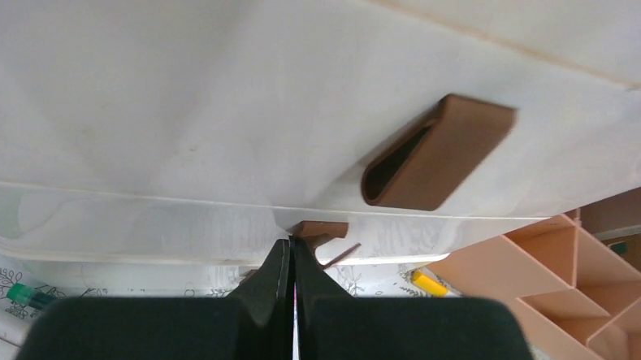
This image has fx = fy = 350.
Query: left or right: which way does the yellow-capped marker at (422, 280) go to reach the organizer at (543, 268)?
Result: Right
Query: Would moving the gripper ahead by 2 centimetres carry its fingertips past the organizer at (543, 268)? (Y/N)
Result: N
